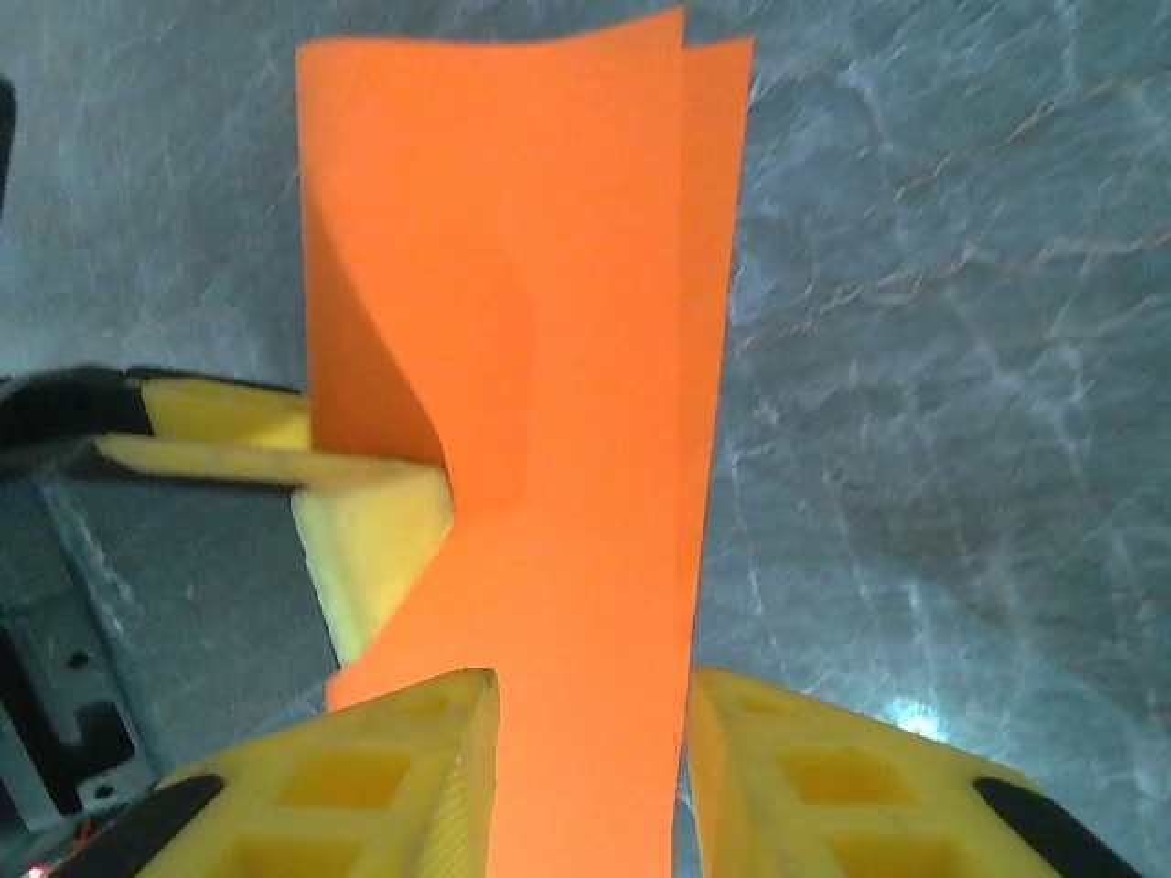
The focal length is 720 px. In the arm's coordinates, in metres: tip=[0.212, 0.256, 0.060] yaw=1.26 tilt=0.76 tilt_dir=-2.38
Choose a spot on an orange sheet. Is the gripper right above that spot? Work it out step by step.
Orange sheet: at (522, 205)
Where the gripper would land: (756, 606)
Gap right in the picture ≈ -0.048 m
Gap up in the picture ≈ 0.074 m
Picture right, in the arm's axes = (cos(yaw), sin(yaw)) = (cos(1.26), sin(1.26)) = (0.306, 0.952)
Picture up, in the arm's axes = (-sin(yaw), cos(yaw)) = (-0.952, 0.306)
Move = gap right · picture right + gap up · picture up = -0.048 · (0.306, 0.952) + 0.074 · (-0.952, 0.306) = (-0.085, -0.023) m
New position = tip + move = (0.212, 0.256) + (-0.085, -0.023) = (0.127, 0.233) m
Length of the move = √((-0.085)² + (-0.023)²) = 0.088 m
Lined up (within 0.02 m)? 0.088 ≥ 0.02, so no
